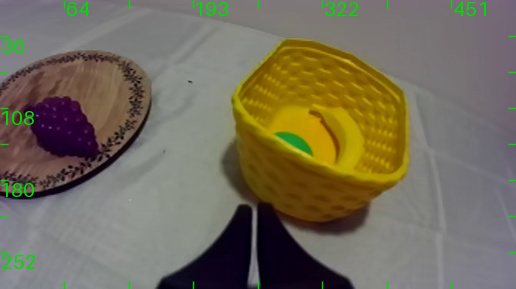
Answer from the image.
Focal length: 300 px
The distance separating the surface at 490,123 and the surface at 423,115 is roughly 26.4 cm.
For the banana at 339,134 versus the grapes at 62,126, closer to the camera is the grapes.
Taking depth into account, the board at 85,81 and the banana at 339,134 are 38.6 cm apart.
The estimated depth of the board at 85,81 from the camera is 39.2 cm.
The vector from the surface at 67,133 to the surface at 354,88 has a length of 36.8 cm.
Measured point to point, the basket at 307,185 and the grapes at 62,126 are 26.8 cm apart.
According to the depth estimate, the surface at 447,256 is 30.9 cm from the camera.
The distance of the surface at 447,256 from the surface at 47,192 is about 47.8 cm.
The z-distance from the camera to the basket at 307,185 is 25.2 cm.
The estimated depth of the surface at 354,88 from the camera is 39.7 cm.
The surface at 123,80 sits 39.8 cm from the camera.
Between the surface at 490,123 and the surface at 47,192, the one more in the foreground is the surface at 47,192.
